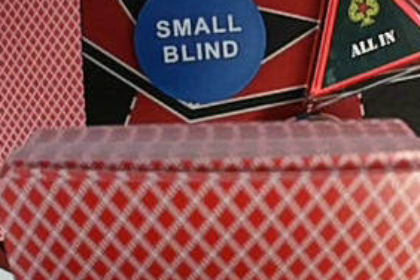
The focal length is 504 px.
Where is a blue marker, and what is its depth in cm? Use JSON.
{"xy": [201, 39], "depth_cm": 18.5}
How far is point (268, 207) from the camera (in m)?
0.06
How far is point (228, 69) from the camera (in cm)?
18.8
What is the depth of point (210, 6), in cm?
18.2
